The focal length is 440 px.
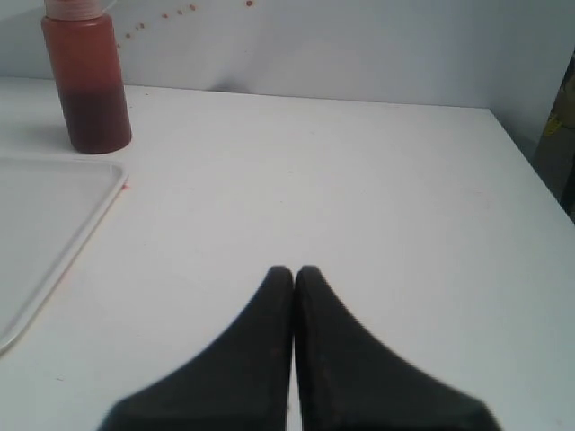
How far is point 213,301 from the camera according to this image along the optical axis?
34.8 cm

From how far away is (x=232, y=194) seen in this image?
18.77 inches

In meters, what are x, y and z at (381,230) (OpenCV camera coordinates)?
(0.092, 0.032, 0.434)

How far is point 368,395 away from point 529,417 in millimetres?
285

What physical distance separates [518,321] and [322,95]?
474mm

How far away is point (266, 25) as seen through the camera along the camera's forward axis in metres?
0.67

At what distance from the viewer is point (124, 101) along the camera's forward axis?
1.786ft

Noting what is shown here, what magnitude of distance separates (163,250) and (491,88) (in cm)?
55.8

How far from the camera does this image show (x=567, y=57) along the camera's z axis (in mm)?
649

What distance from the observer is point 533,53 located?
64.9 cm

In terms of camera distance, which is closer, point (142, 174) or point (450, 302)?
point (450, 302)

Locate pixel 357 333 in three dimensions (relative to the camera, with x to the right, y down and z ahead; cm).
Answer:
(1.3, 2.5, 8.1)

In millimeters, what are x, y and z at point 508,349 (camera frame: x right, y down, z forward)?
(160, 110, 322)

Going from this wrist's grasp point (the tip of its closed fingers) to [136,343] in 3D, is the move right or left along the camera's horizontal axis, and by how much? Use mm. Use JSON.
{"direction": "left", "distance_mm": 107}

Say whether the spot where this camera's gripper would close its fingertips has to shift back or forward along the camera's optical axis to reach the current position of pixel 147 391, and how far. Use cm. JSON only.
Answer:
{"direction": "back", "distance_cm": 6.0}

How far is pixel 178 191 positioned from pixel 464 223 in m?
0.30

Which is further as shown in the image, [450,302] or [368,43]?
[368,43]

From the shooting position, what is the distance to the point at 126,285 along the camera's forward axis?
1.178ft

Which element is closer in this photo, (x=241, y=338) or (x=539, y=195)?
(x=241, y=338)

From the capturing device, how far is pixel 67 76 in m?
0.48

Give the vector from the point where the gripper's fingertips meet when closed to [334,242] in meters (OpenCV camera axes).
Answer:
(0.043, 0.009, 0.295)

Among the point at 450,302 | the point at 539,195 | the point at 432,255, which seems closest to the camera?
the point at 450,302

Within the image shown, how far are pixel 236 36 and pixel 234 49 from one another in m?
0.02

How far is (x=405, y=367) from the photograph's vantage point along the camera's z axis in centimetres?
6.9

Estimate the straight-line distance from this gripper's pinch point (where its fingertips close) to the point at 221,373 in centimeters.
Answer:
5.6

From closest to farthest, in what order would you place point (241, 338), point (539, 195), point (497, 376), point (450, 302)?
point (241, 338)
point (497, 376)
point (450, 302)
point (539, 195)

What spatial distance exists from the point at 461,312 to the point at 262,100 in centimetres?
46.8
